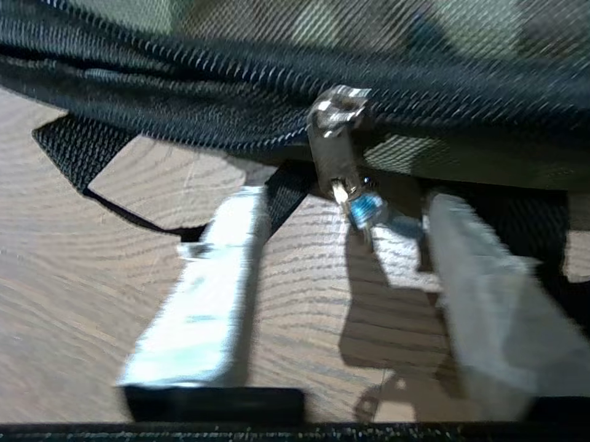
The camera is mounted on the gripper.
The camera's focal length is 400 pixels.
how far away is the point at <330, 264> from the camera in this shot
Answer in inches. 9.5 inches
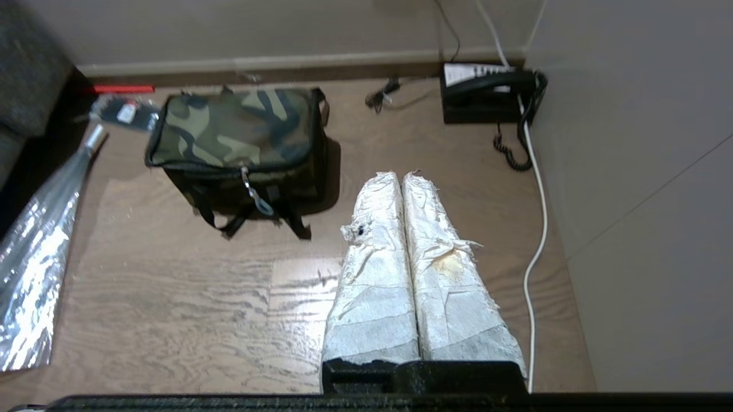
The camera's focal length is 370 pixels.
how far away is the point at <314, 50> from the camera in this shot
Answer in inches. 35.5 inches
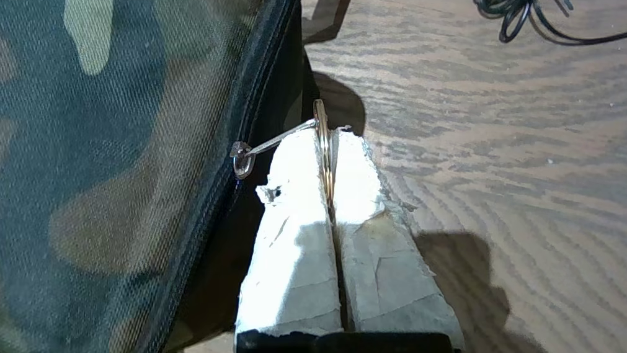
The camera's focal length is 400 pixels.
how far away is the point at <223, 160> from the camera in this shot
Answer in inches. 5.3 inches
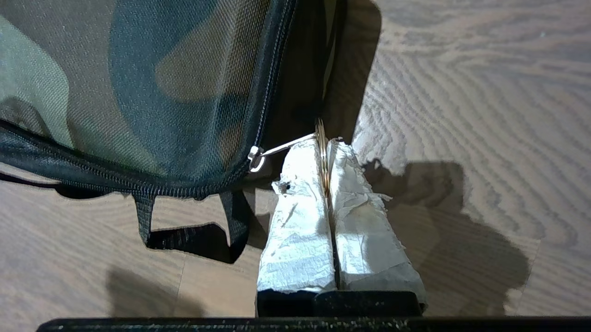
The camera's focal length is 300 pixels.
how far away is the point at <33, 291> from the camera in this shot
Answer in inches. 15.2 inches
